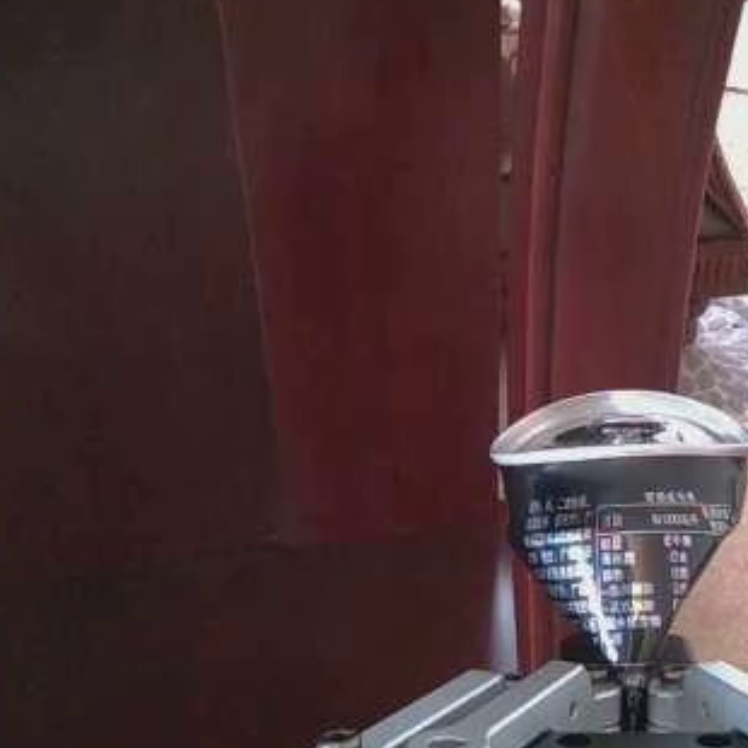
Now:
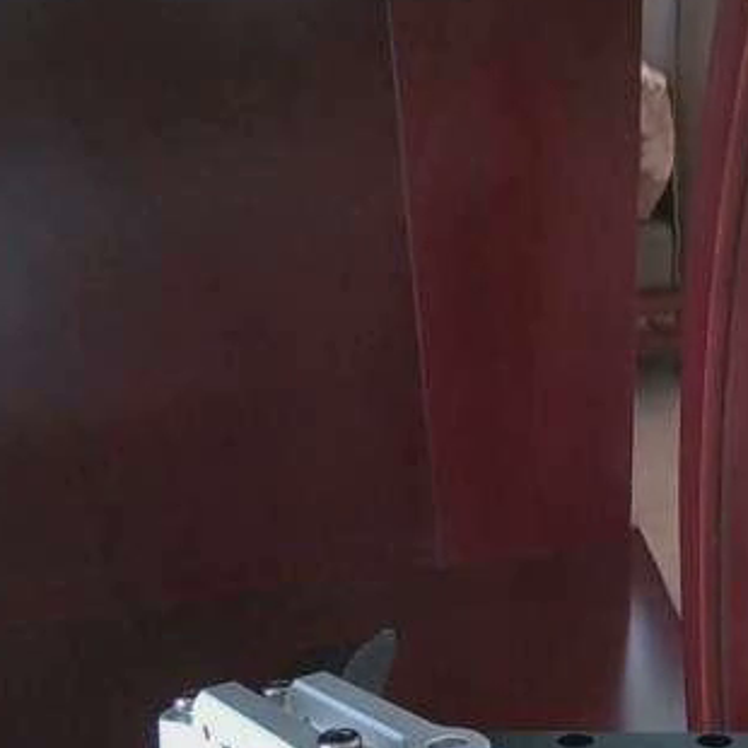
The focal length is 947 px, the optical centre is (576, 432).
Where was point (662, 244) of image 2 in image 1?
hidden
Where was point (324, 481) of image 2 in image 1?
[155, 452]
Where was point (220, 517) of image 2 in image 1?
[37, 491]
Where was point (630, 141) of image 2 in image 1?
[490, 85]
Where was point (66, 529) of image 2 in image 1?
out of view
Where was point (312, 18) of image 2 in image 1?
out of view
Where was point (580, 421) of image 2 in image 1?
[440, 389]
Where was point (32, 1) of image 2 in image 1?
out of view
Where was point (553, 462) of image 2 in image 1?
[412, 432]
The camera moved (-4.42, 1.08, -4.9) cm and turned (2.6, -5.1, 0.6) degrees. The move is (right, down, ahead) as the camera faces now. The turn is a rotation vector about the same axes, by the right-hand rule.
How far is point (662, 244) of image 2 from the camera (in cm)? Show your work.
Match in image 1: hidden, so can't triangulate
Estimated depth ~ 116.0 cm
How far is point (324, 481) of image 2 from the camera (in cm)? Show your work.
Match in image 1: (155, 452)
Lens distortion: small
Corrected for the turn = (155, 452) rotated by (-2.6, 5.1, -0.6) degrees = (252, 497)
Disparity in x = 252 - 324 = -72 px
Pixels from centre = 252 - 576 = -324 px
Depth = (focal length * move right - pixels from centre * move ahead) / disparity = (947 * (-4.42) - (-324) * (-4.9)) / (-72) = (-4185.74 - 1587.6) / (-72) = -5773.34 / (-72) = 80.2 cm
